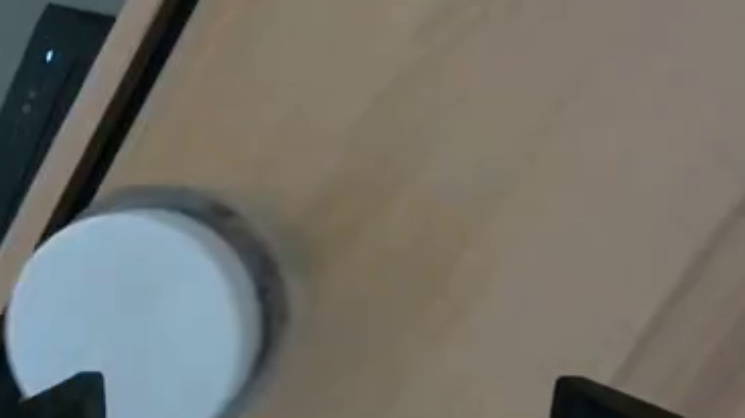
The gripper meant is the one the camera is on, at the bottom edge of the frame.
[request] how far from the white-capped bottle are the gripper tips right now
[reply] ~0.044 meters.
